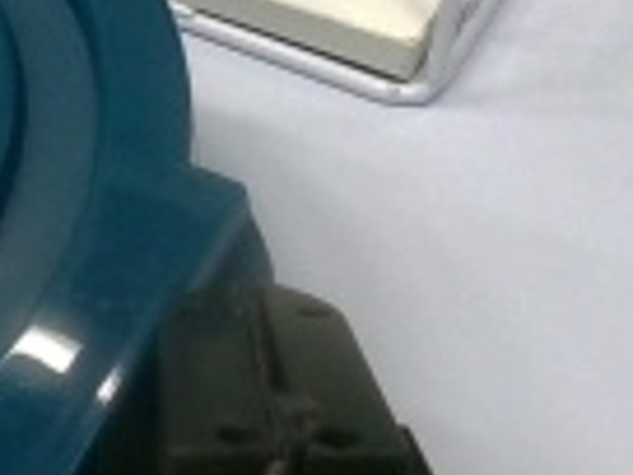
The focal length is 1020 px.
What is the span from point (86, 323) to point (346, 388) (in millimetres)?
24

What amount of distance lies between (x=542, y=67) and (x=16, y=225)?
0.511 feet

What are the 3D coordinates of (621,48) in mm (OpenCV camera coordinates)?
(63, -40, 235)

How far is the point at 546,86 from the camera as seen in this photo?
0.226 m

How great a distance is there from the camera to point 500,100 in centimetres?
22.2

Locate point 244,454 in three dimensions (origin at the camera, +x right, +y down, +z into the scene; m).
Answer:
(-0.005, 0.016, 0.074)

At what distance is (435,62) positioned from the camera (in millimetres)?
213

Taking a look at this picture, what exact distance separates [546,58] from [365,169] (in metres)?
0.052

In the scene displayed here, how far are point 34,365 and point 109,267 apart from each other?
0.040 ft

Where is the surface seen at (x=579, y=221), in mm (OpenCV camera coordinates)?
(48, -2, 203)

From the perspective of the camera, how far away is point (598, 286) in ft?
0.633

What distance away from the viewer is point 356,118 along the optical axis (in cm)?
21.6

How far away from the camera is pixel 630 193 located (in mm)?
208

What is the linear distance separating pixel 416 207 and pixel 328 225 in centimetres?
1.8

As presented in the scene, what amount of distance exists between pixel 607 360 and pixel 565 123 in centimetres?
5.7

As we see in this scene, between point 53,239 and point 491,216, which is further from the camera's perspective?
point 491,216

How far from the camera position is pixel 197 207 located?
0.100 m

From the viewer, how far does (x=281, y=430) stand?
77 millimetres

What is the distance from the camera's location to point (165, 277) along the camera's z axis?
0.093 metres
